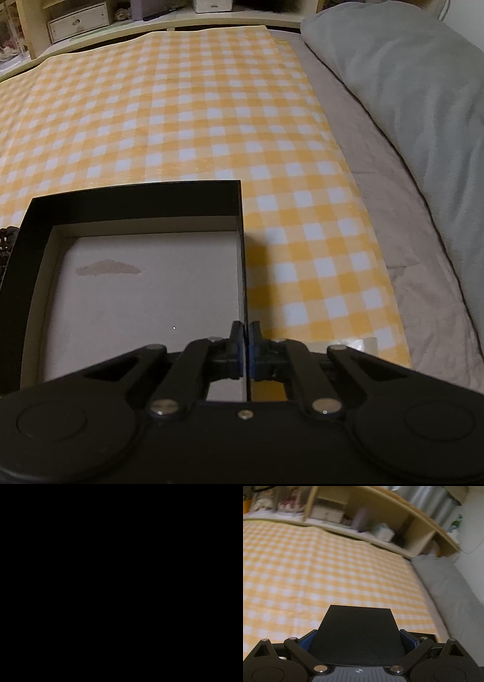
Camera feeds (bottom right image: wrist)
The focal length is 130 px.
Can you tell how far the yellow-and-white checked cloth located at (x=298, y=571) is from the camera (cm)?
35.0 cm

Which is more close to camera, pixel (x=300, y=504) or pixel (x=393, y=608)?
pixel (x=393, y=608)

Tell me the distance between the flat black rectangular box lid located at (x=358, y=633) and the grey pillow located at (x=450, y=586). Measure in cm.
65.1 cm

Quick one: depth of the grey pillow located at (x=450, y=586) (cm)?
57.1 cm

How much distance separates the camera from the flat black rectangular box lid located at (x=358, y=633) (cm)?
11.9 cm

how far away is pixel (x=382, y=637) from the camera in this shot
Measure in cm.
11.5 cm

Is the camera more than 65 cm away from pixel (x=327, y=589)? (Y/N)
N

